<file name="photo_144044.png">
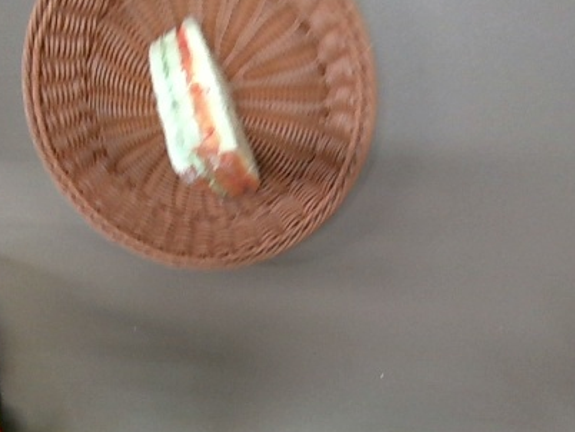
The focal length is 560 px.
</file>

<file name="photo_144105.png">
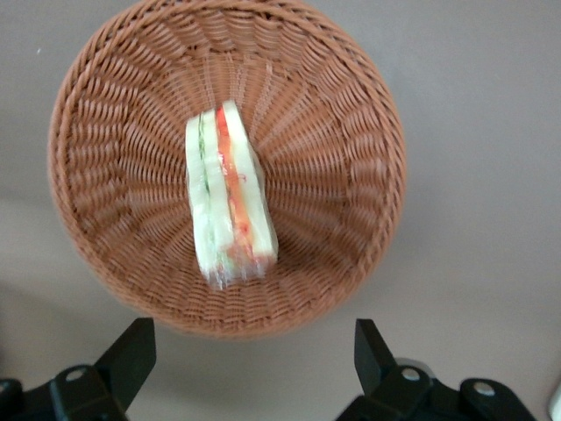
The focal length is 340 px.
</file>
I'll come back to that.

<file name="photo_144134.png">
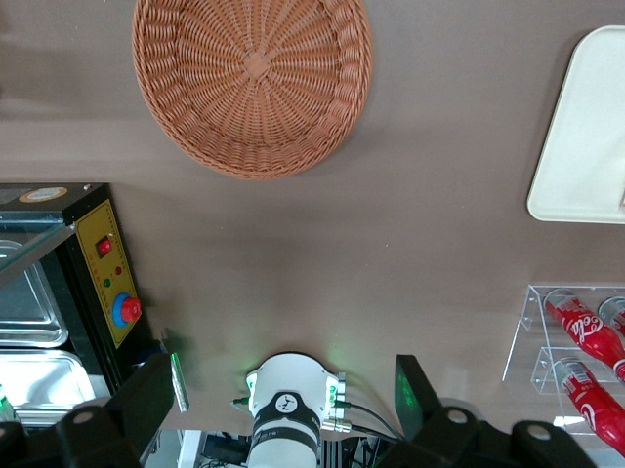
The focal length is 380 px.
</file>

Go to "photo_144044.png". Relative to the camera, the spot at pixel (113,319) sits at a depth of 597 millimeters.
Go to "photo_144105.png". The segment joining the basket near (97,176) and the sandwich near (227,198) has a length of 149 millimeters.
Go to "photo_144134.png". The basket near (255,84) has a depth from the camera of 511 millimeters.
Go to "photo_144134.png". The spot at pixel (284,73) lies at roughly 504 millimeters from the camera.
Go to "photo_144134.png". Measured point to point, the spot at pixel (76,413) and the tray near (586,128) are 649 millimeters apart.
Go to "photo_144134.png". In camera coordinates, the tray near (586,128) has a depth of 529 millimeters.
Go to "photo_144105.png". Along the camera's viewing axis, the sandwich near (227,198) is 236 millimeters out.
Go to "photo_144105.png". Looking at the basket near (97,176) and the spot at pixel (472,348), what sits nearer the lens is the basket near (97,176).
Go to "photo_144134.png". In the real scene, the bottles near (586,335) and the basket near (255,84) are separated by 608 millimeters, point to point.
